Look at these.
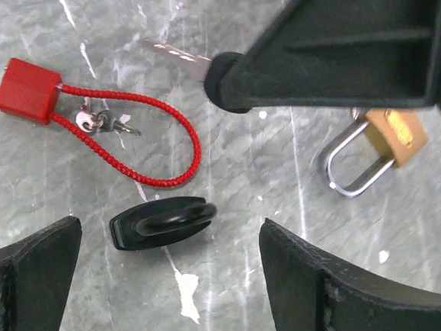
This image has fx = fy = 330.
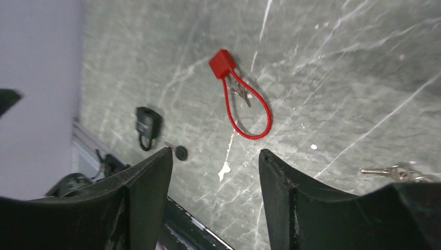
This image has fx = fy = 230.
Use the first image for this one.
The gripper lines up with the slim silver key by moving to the left.
